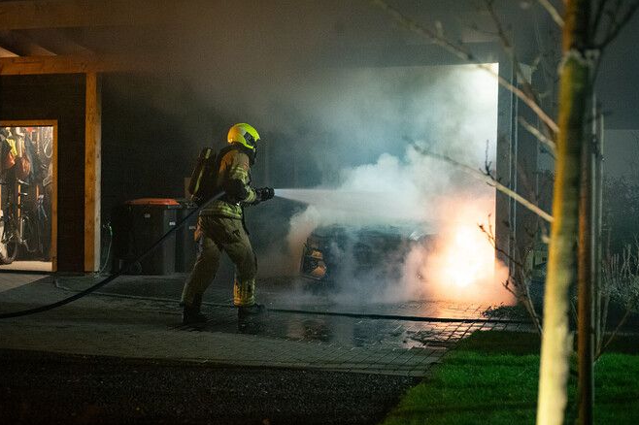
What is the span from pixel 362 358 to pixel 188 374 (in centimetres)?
146

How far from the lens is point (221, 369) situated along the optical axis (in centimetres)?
567

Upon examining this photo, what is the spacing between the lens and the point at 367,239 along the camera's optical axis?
33.9 feet

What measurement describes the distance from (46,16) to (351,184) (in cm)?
653

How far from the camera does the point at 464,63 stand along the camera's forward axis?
36.8 ft

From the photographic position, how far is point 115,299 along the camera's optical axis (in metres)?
9.60

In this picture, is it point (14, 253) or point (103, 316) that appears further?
point (14, 253)

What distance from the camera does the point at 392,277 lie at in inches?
419

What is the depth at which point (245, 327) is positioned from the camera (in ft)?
25.0

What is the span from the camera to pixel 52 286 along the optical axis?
10653 millimetres

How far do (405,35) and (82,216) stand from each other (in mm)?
5963

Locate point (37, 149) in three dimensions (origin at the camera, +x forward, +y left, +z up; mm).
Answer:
(15191, 5669, 1259)

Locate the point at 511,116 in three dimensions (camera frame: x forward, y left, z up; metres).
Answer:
(10.28, -2.58, 1.29)

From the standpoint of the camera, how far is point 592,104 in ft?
11.2

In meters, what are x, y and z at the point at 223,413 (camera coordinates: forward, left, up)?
(4.43, 0.56, -1.18)

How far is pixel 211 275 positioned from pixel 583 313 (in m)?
4.86

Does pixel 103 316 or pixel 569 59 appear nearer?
pixel 569 59

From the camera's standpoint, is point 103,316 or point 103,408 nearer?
point 103,408

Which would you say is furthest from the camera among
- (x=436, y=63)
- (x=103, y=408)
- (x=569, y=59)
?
(x=436, y=63)

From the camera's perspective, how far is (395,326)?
786cm

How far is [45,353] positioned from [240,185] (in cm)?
247

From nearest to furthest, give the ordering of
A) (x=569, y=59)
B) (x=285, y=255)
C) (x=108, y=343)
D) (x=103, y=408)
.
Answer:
(x=569, y=59) < (x=103, y=408) < (x=108, y=343) < (x=285, y=255)

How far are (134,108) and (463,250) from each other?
6841 millimetres
